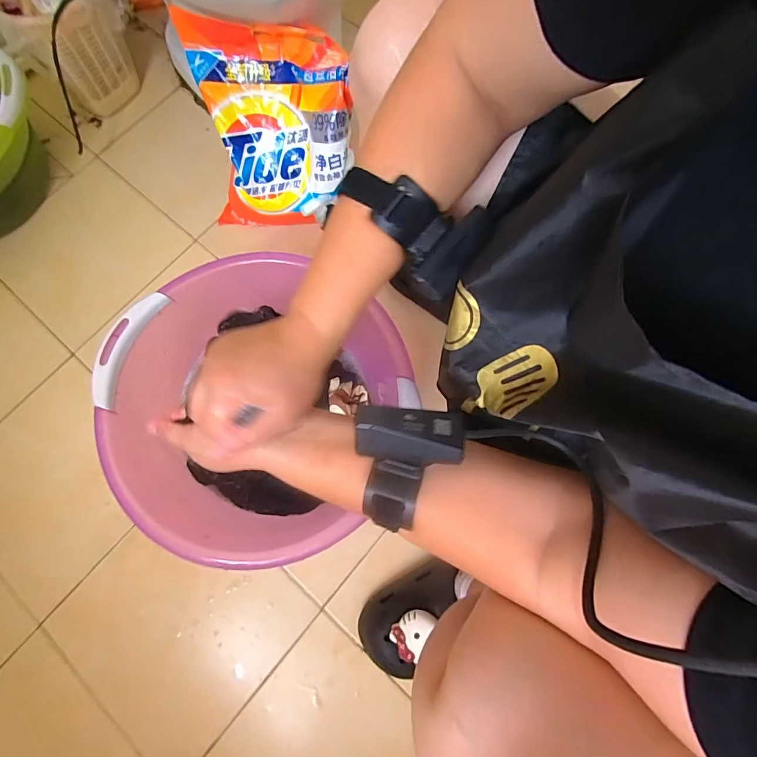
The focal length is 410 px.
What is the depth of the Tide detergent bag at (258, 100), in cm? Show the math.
Edge pixels: (258, 24), (258, 225)
True span ≈ 32.0 cm
Span in pixels = 225 - 24 = 201 px
Distance from the camera = focal length × true span / span in pixels = 410 × 32.0 / 201 = 65.3 cm
